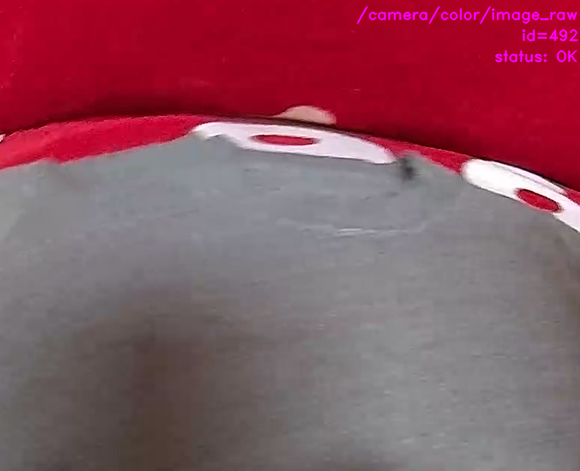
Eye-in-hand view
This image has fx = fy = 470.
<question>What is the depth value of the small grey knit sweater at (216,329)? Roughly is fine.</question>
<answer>0.17 m</answer>
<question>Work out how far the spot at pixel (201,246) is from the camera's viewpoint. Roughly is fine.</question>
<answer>0.21 m</answer>
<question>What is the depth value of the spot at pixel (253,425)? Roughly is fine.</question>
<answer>0.15 m</answer>
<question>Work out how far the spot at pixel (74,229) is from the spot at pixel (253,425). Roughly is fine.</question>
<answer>0.13 m</answer>
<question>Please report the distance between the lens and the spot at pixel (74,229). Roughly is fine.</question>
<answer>0.21 m</answer>
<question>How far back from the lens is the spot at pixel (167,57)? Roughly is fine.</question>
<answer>0.29 m</answer>
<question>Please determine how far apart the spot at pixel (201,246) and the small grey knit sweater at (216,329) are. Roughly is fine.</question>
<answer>0.05 m</answer>
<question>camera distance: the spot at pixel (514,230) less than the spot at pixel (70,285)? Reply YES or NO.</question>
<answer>NO</answer>
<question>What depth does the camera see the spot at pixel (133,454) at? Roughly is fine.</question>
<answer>0.13 m</answer>
